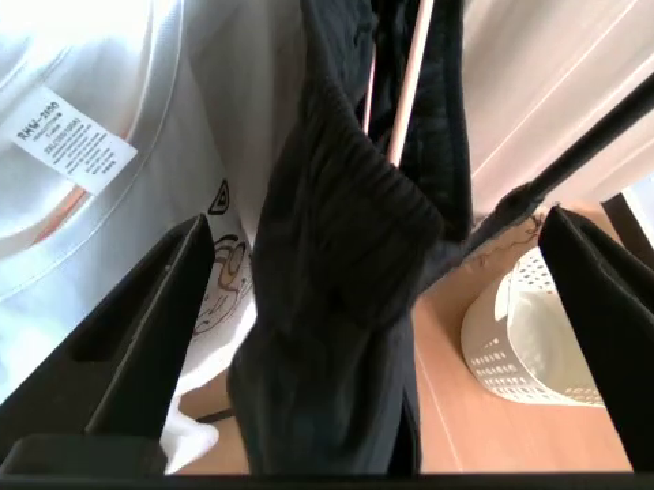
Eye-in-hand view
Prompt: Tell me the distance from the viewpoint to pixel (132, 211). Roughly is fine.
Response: The camera is 27 cm from pixel (132, 211).

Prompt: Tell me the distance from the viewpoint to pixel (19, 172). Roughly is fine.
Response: The camera is 18 cm from pixel (19, 172).

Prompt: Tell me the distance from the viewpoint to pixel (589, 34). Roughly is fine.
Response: The camera is 54 cm from pixel (589, 34).

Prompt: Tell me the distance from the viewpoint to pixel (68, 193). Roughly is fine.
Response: The camera is 22 cm from pixel (68, 193).

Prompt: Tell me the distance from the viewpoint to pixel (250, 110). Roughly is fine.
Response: The camera is 35 cm from pixel (250, 110).

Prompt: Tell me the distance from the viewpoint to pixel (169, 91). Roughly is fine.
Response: The camera is 25 cm from pixel (169, 91).

